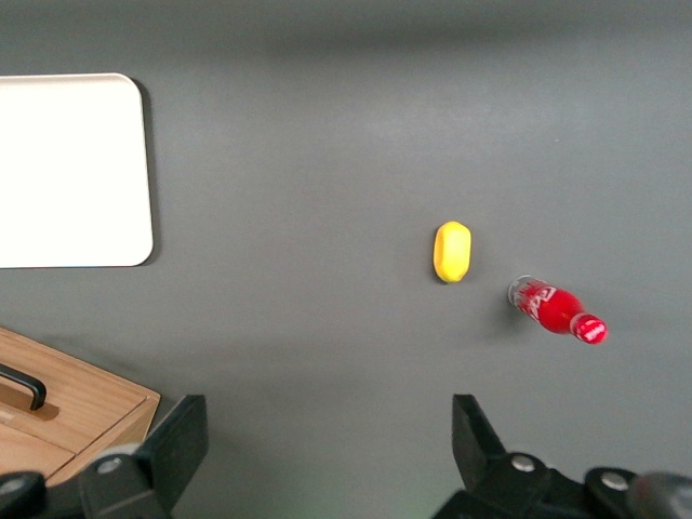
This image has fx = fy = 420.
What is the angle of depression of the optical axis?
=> ~83 deg
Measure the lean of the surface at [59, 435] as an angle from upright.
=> ~6 deg
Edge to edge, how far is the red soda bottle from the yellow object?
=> ~2.8 inches
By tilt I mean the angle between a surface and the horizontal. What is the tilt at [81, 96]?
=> ~0 deg
